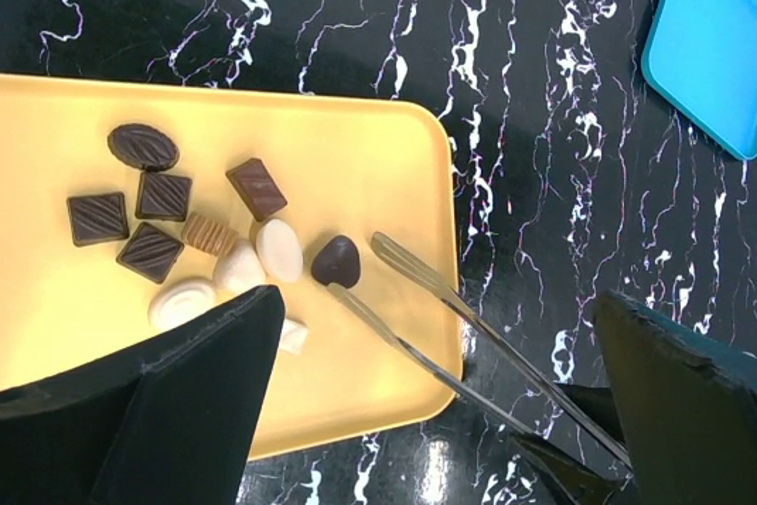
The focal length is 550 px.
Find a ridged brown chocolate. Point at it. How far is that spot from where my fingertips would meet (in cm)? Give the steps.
Where the fingertips would meet: at (437, 300), depth ≈ 14.9 cm
Ridged brown chocolate: at (142, 146), depth ≈ 30.1 cm
Ahead = object depth - fingertip depth = 30.1 - 14.9 = 15.2 cm
Right of the fingertips ≈ -16.4 cm
Down from the fingertips ≈ -6.5 cm
Distance = sqrt(ahead^2 + right^2 + down^2) = sqrt(15.2^2 + (-16.4)^2 + (-6.5)^2) = 23.3 cm
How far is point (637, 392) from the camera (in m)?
0.119
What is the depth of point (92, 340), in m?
0.298
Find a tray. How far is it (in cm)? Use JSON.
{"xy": [360, 167], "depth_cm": 37.6}
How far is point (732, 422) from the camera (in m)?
0.080
